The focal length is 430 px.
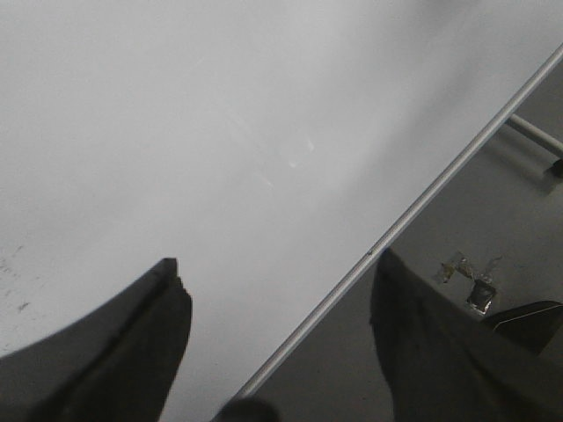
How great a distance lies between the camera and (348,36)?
0.344 meters

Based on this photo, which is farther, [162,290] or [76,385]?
[162,290]

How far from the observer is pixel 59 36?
0.244m

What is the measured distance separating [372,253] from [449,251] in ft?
2.559

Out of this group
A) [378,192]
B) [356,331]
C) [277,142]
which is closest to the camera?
[277,142]

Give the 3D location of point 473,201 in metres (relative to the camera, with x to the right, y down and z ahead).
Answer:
(0.522, 0.028, 1.184)

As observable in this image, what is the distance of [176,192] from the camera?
31.2 centimetres

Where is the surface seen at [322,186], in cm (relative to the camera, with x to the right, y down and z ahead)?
(3.6, -0.4, 38.4)

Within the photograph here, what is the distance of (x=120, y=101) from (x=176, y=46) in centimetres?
5.1

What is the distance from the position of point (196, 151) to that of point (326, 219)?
5.78 inches

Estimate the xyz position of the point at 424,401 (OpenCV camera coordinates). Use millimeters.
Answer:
(29, 43, 88)

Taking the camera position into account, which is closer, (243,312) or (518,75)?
(243,312)

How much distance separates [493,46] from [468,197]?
827mm

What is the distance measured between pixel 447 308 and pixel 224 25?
254 millimetres

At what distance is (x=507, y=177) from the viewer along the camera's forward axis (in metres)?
1.199

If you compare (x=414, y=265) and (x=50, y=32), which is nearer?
(x=50, y=32)

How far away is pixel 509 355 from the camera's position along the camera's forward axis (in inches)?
2.90

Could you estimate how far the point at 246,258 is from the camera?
365 mm

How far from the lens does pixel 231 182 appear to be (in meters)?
0.334

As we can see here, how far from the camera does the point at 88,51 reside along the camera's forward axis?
0.254m

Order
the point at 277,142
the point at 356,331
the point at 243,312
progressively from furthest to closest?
1. the point at 356,331
2. the point at 243,312
3. the point at 277,142

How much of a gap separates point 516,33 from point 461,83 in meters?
0.087

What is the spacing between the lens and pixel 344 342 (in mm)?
1099
